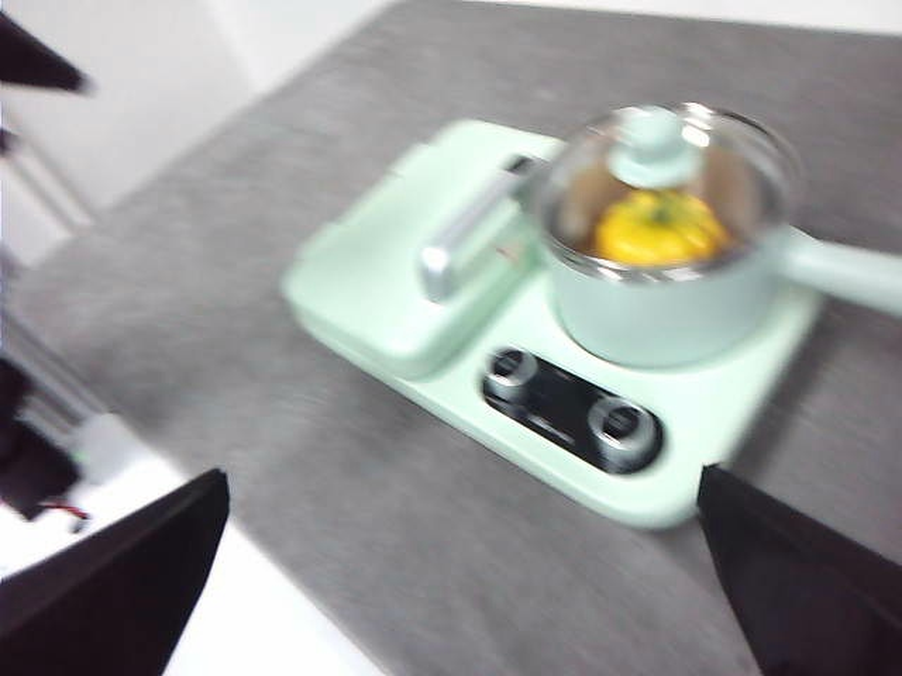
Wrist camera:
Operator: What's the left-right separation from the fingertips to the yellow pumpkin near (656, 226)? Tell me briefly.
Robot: About 13.0 cm to the right, I think.
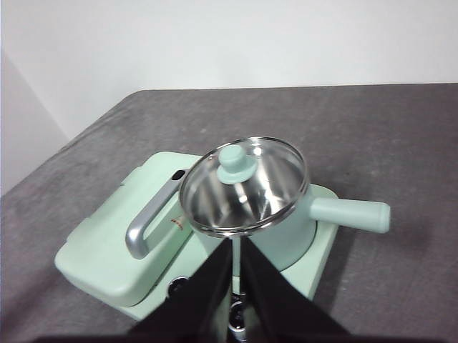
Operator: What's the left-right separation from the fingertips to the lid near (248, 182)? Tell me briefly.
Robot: About 1.5 cm to the right, I think.
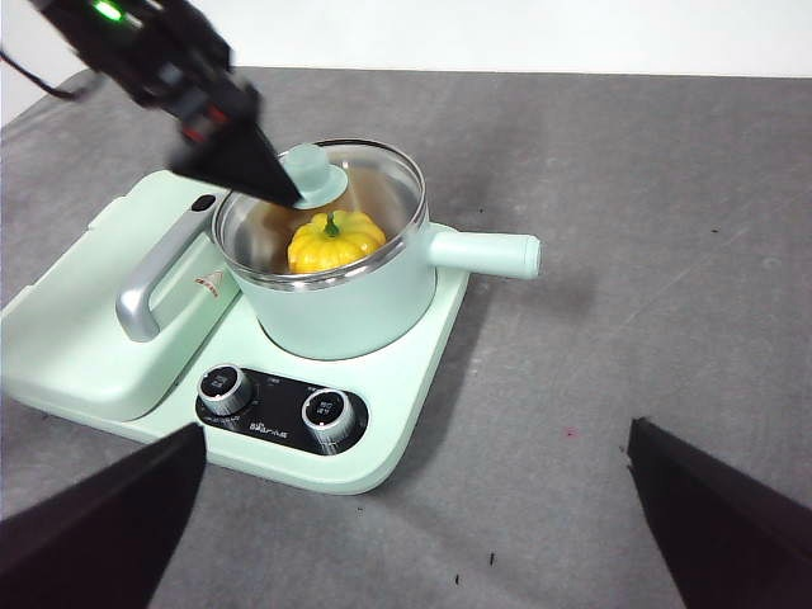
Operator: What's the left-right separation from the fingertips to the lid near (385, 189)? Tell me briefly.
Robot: About 2.4 cm to the left, I think.
